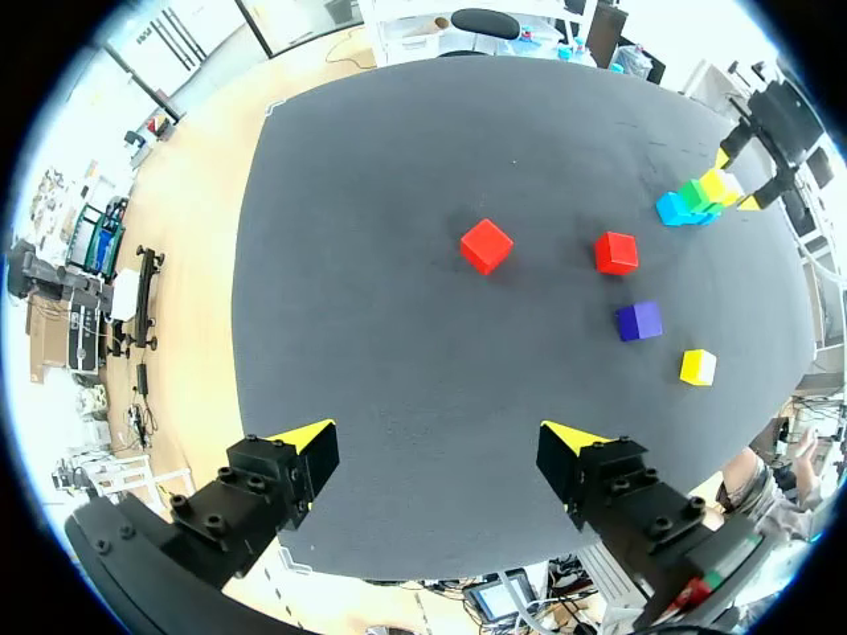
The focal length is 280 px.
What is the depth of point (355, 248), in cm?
24.7
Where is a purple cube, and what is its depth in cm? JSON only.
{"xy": [639, 320], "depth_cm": 18.8}
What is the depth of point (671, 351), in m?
0.208
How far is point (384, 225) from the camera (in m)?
0.248
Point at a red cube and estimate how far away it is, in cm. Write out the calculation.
Position in the image: (486, 245)
Opposite edges: (470, 231), (500, 261)
Span in pixels = √((500 - 470)² + (261 - 231)²) = 42 px
Actual span ≈ 3.3 cm
Distance = focal length · actual span / span in pixels = 280 · 3.3 / 42 = 22.0 cm
